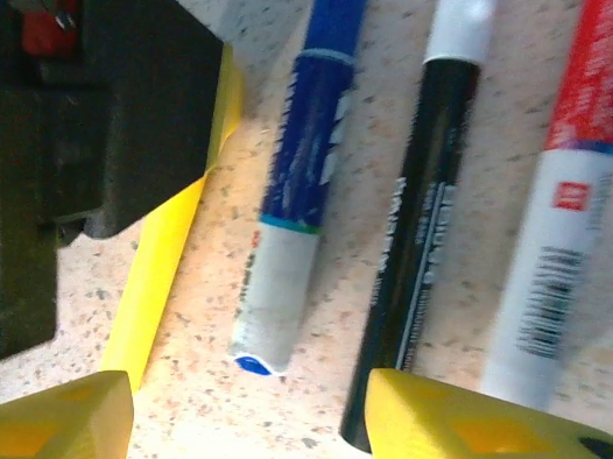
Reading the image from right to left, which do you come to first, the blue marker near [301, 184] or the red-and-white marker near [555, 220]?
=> The red-and-white marker.
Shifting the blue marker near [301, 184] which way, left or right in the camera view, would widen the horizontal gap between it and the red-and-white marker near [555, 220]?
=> Left.
